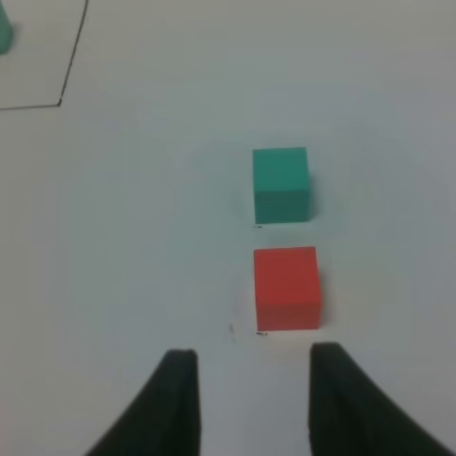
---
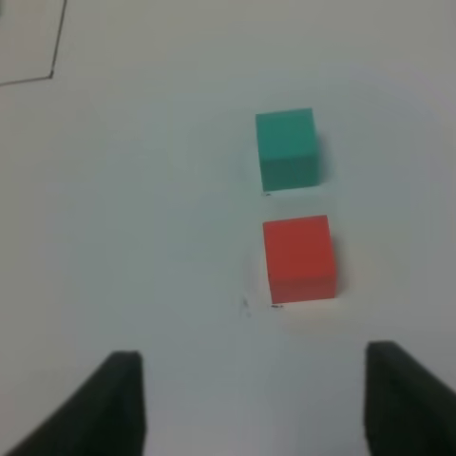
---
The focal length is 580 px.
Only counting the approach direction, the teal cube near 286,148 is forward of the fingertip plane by 272 mm.
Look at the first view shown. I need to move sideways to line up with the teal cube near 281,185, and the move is 42 mm right.
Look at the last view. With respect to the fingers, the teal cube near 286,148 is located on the right.
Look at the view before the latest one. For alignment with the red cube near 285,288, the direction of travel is right.
